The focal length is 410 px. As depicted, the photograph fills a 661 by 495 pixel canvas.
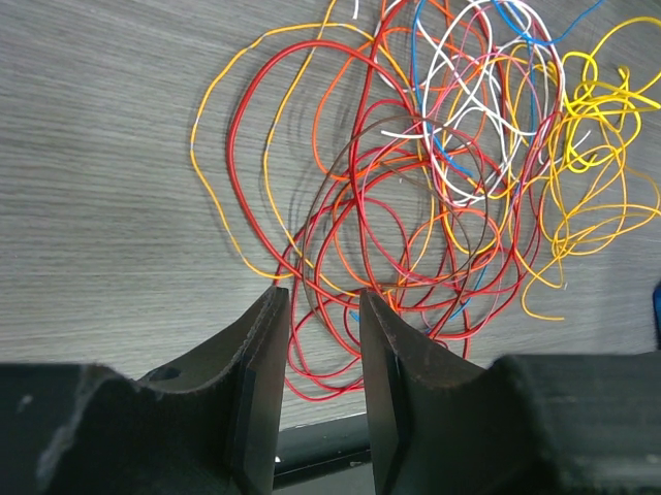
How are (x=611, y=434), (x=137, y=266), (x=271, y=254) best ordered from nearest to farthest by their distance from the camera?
(x=611, y=434)
(x=137, y=266)
(x=271, y=254)

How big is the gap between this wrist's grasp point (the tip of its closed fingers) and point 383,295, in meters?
0.140

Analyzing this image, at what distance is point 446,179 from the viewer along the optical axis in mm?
283

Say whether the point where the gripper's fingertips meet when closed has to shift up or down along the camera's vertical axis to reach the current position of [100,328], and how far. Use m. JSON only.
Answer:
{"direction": "down", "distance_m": 0.021}

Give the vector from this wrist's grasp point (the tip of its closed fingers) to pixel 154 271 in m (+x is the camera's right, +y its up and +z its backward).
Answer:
(-0.088, 0.007, -0.058)

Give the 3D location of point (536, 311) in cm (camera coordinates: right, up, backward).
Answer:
(20.0, -6.1, -39.4)

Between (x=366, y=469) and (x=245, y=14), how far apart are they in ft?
1.045

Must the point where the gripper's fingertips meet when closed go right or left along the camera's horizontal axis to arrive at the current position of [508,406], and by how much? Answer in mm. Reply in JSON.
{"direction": "right", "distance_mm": 19}

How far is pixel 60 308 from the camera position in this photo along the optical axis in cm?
18.8

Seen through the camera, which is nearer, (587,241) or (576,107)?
(576,107)

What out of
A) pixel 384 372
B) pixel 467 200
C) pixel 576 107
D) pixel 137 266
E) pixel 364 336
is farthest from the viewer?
pixel 576 107

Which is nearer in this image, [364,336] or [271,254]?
[364,336]

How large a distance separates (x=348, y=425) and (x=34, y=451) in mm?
304

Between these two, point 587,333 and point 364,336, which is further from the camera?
point 587,333

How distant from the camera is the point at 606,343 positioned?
19.04 inches

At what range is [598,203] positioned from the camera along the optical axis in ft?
1.376

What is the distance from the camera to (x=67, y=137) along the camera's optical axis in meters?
0.179

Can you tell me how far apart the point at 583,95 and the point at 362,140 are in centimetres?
24.1

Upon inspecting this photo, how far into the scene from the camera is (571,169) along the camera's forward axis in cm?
37.8

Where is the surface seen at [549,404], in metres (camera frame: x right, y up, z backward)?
(0.017, -0.012, -0.032)

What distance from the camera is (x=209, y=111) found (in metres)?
0.208

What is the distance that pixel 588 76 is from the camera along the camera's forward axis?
1.226 feet

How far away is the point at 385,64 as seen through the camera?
256mm

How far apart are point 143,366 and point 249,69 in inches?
6.59

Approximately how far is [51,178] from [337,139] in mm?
151

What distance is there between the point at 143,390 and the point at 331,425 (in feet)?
0.922

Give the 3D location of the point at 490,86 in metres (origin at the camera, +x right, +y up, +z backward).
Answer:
(0.120, 0.124, -0.304)
